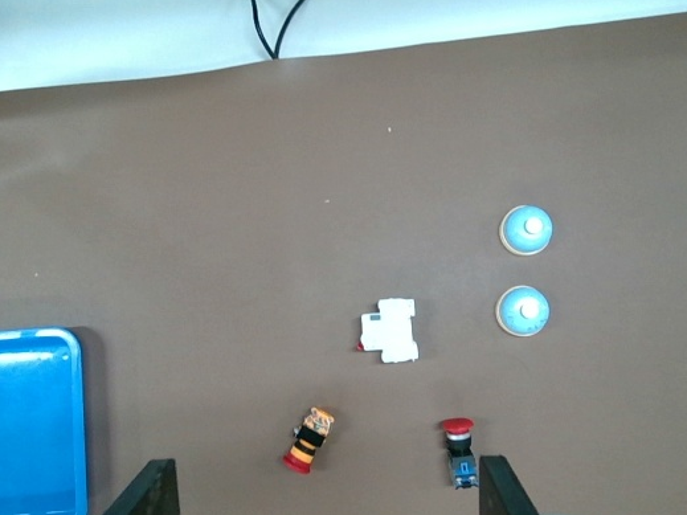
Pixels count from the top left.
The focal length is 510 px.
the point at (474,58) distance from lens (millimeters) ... 697
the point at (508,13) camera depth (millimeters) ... 702
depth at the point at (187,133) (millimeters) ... 712
